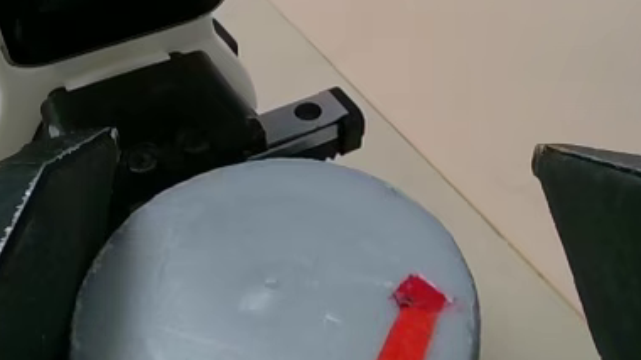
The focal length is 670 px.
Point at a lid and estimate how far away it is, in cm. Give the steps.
Position in the image: (269, 323)
Endpoints: (90, 272), (476, 355)
Apparent span = sqrt((476 - 90)**2 + (355 - 272)**2) = 395 px
True span ~ 4.5 cm
Distance from the camera = focal length * true span / apparent span = 670 * 4.5 / 395 = 7.6 cm
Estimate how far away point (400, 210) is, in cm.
9.0
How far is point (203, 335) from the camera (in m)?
0.074
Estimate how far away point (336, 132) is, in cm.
13.8
